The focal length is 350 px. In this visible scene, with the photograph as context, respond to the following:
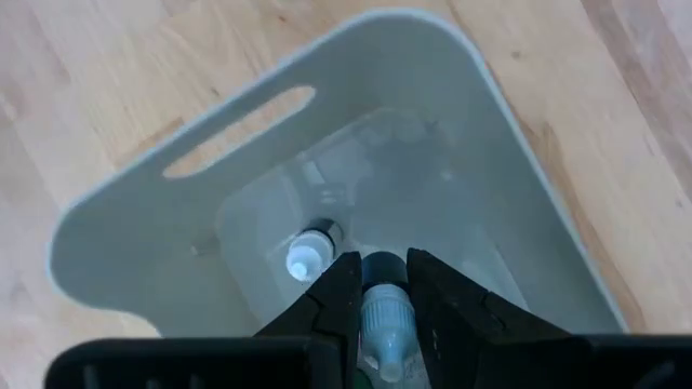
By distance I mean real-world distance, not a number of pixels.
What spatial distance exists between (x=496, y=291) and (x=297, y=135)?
0.12 m

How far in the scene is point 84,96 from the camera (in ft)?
0.61

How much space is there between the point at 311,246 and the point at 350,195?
4.2cm

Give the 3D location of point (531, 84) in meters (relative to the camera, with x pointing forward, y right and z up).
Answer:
(0.152, 0.080, 0.050)

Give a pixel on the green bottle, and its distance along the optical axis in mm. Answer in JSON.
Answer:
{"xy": [384, 314], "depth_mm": 85}

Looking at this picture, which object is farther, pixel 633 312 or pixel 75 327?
pixel 75 327

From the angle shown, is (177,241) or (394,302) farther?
(177,241)

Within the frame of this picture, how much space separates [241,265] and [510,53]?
16.2cm

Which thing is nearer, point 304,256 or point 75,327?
point 304,256

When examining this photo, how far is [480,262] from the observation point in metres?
0.16

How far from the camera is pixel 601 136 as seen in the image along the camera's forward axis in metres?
0.15

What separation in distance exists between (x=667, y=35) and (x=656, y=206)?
0.233 feet

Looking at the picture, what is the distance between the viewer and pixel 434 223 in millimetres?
163

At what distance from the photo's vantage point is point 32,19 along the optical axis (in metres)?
0.19

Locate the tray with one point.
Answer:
(454, 130)

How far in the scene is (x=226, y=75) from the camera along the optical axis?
17.3cm

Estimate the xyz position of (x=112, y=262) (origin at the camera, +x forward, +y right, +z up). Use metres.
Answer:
(0.118, -0.080, -0.022)

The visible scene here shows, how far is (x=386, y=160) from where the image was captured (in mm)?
164

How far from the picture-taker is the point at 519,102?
0.15 m
